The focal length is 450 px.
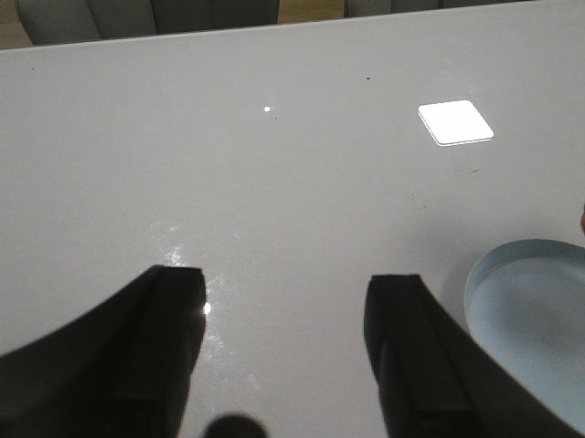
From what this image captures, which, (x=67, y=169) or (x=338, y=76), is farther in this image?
(x=338, y=76)

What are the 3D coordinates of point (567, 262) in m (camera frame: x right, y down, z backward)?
(0.272, 0.063, -0.449)

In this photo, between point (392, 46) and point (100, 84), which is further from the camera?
point (392, 46)

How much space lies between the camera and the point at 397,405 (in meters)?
0.08

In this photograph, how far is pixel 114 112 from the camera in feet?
2.00

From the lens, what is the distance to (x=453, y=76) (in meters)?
0.68

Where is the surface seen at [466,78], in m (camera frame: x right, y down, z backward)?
(0.260, -0.181, -0.676)

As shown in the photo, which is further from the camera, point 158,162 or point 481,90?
point 481,90

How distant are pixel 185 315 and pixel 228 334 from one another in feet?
1.05

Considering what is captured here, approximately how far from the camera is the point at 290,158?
554 mm

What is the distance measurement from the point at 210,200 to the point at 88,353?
43.5 cm

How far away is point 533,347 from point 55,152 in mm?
557

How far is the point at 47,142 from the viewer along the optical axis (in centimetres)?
56.7

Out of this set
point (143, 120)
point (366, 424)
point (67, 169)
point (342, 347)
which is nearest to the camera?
point (366, 424)

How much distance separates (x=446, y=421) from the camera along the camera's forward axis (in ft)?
0.23

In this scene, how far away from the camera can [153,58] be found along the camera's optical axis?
2.305 feet

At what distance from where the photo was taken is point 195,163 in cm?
54.5

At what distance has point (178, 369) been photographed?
0.09 m

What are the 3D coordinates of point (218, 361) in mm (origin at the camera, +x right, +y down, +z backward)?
(-63, 138, -381)

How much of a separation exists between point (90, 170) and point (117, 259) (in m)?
0.14

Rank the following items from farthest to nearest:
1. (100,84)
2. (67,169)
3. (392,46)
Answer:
(392,46) → (100,84) → (67,169)

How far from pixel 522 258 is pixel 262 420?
0.29 m
